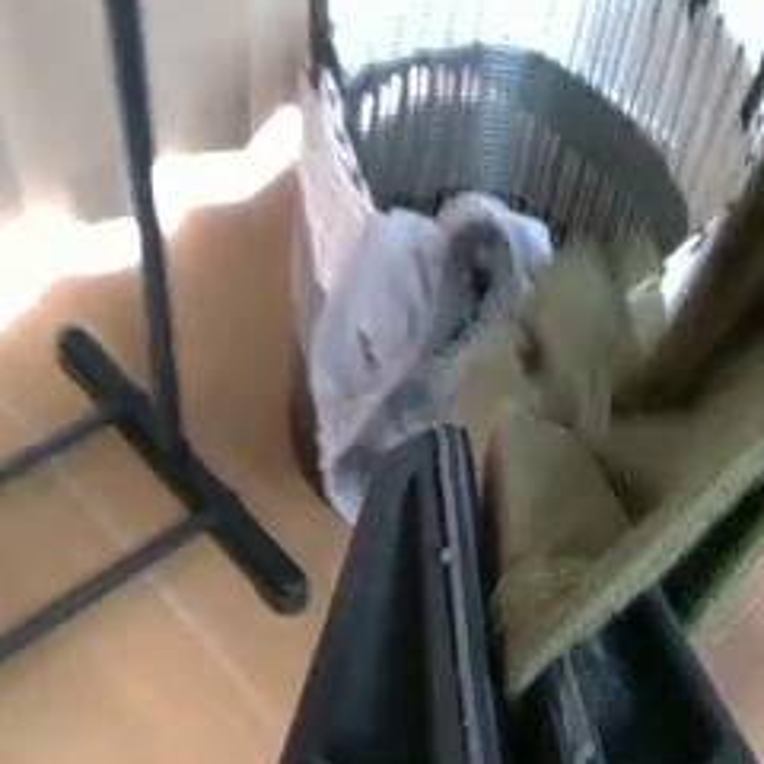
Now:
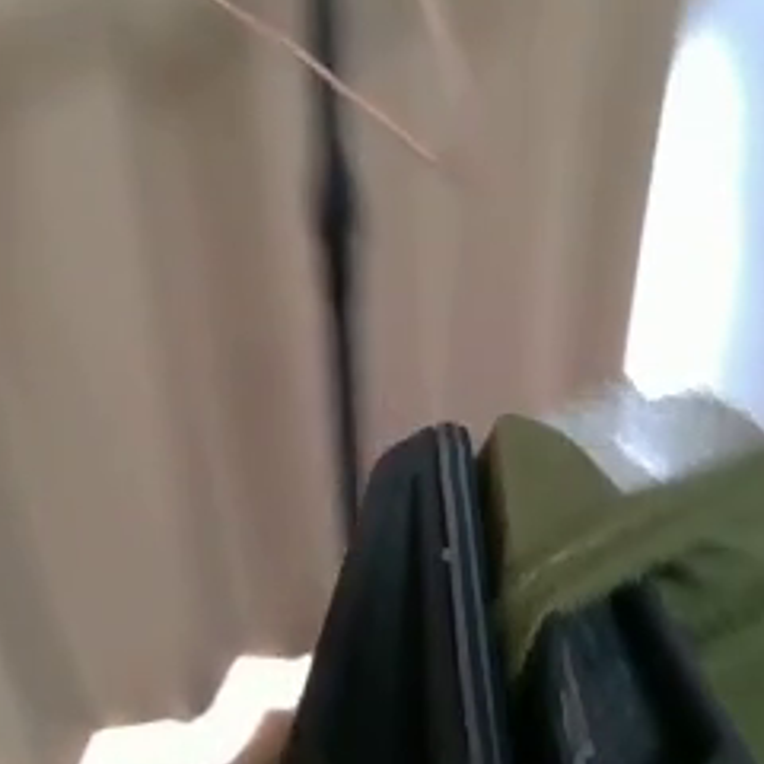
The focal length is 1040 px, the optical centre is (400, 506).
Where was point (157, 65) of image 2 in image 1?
out of view
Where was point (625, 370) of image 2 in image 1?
out of view
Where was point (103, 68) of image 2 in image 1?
out of view
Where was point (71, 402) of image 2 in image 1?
out of view
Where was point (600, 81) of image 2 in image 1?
out of view
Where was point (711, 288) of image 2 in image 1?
out of view
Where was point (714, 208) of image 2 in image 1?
out of view
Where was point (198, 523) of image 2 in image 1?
out of view
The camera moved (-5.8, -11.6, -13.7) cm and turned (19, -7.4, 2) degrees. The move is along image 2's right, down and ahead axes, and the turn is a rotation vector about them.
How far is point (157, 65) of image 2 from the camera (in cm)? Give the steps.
Same point in image 1: out of view, so can't triangulate
Estimated depth ≈ 87.8 cm
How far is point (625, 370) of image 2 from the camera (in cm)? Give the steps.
Same point in image 1: out of view, so can't triangulate
Estimated depth ≈ 155.6 cm
